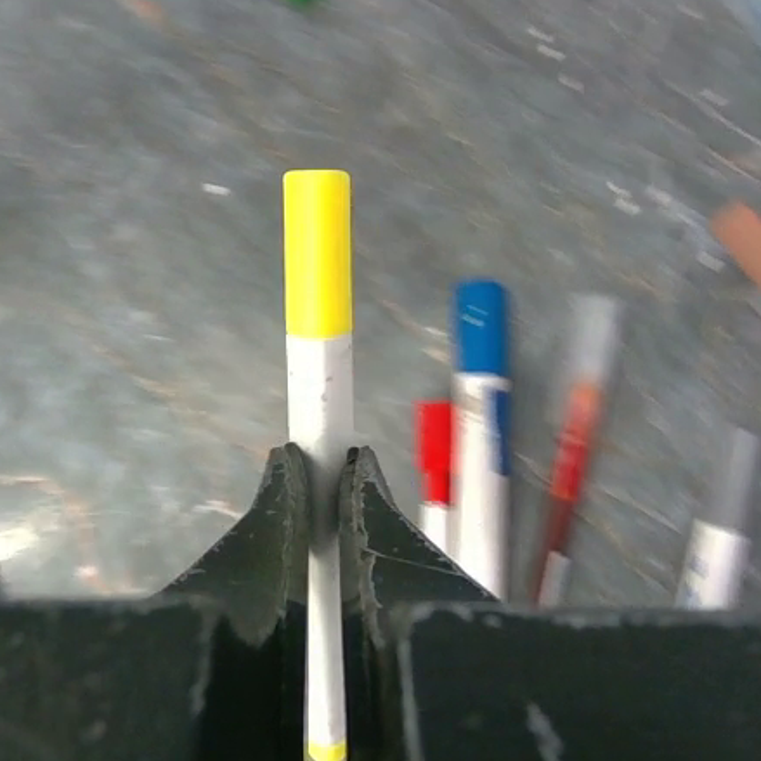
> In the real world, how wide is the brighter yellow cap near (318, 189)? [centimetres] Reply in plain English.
Around 1.2 centimetres across.
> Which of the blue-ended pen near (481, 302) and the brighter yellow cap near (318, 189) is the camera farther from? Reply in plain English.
That's the blue-ended pen.
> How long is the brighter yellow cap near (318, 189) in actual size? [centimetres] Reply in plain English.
That's around 2.9 centimetres.
